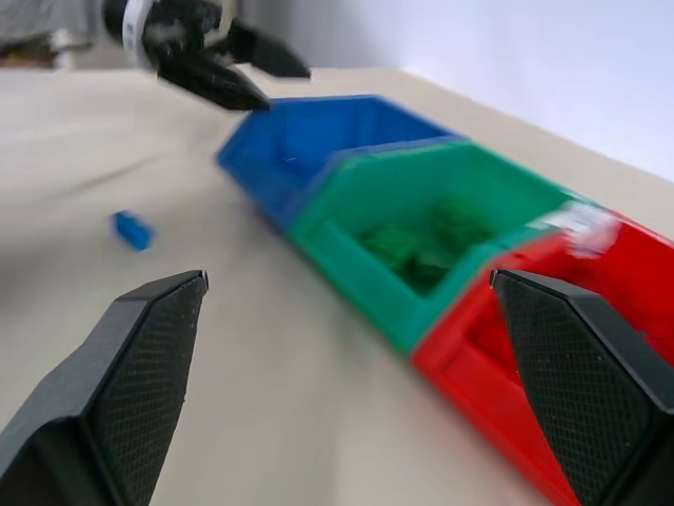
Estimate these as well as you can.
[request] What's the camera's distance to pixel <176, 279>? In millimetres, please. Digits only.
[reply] 87
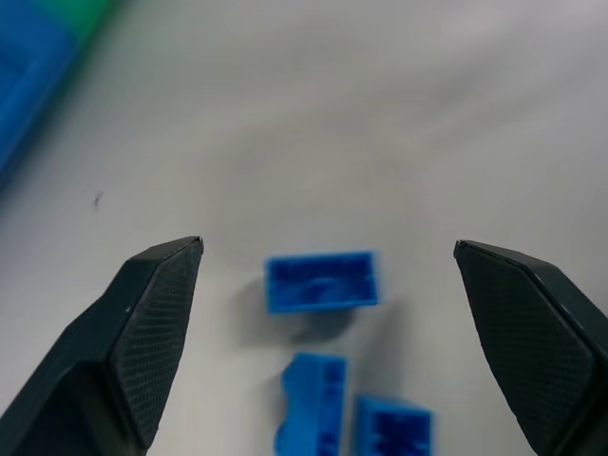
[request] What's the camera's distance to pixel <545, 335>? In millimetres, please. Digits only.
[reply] 66
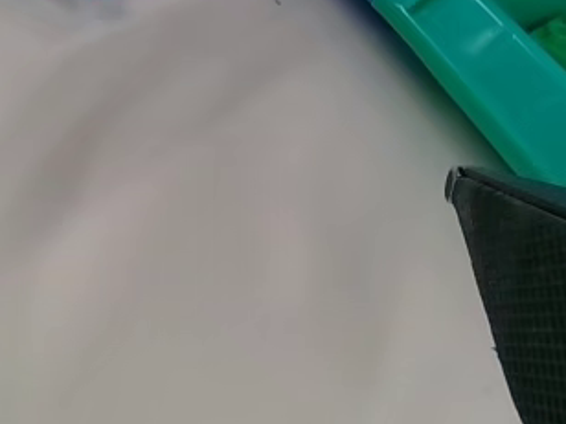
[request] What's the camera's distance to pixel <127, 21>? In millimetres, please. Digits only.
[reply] 259
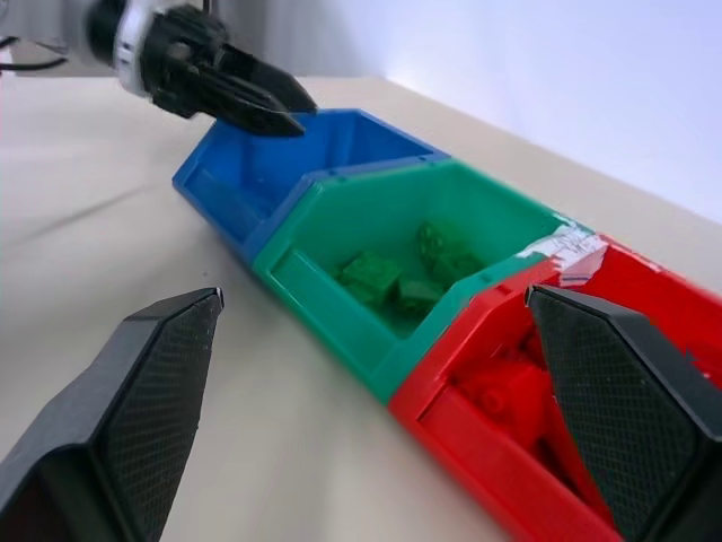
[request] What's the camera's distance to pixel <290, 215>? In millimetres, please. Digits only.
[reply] 265
